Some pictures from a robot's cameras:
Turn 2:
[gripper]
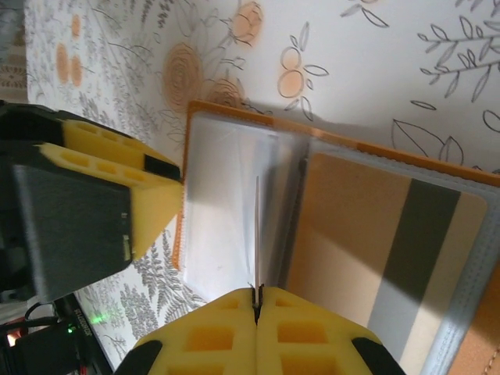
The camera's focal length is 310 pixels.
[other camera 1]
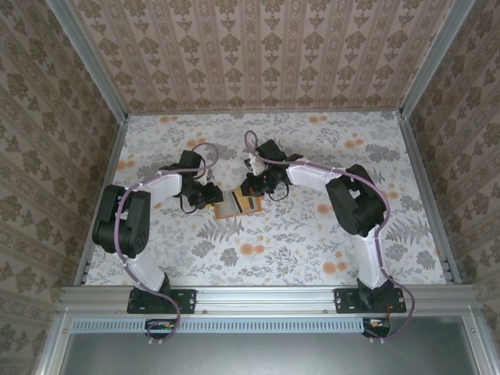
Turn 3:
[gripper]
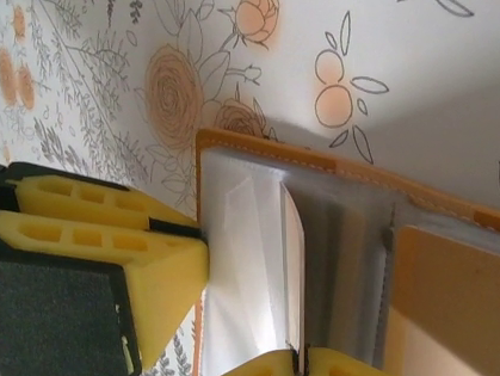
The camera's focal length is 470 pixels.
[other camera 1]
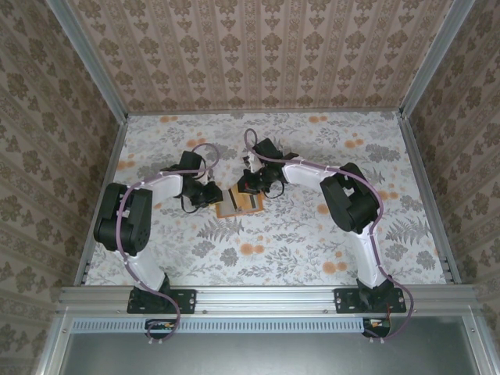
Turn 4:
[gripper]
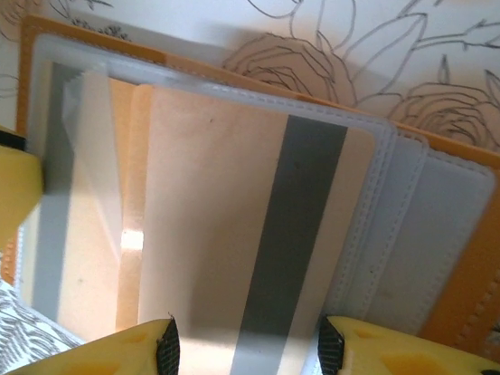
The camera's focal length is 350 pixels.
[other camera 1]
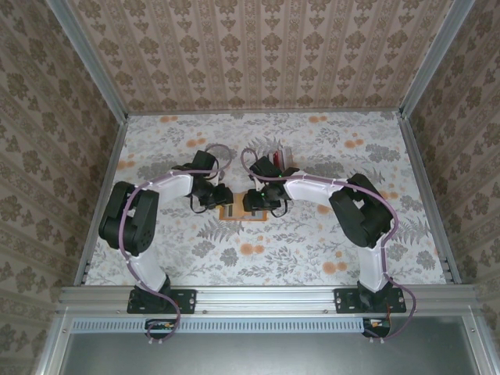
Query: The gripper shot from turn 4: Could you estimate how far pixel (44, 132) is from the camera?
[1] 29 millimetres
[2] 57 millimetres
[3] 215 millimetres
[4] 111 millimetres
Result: [4]
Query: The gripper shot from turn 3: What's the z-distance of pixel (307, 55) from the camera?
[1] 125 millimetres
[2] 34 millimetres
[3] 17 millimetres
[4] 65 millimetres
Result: [1]
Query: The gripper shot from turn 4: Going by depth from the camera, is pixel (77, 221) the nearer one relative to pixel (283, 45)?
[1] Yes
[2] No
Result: [2]
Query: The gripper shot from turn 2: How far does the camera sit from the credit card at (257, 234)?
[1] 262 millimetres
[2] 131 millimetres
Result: [2]
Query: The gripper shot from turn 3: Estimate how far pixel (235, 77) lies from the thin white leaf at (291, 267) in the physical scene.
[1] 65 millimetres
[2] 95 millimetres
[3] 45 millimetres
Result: [1]
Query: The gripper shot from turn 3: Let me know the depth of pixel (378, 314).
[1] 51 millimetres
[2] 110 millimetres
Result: [2]
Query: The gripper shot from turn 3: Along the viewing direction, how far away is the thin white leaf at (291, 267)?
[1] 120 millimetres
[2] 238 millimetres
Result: [1]
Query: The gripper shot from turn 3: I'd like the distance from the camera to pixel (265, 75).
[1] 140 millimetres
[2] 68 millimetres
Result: [1]
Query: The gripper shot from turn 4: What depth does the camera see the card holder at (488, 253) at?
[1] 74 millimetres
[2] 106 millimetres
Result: [1]
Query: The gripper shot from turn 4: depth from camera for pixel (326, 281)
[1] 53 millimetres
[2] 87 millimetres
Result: [2]
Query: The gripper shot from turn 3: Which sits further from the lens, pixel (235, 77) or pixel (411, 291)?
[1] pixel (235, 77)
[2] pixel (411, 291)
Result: [1]
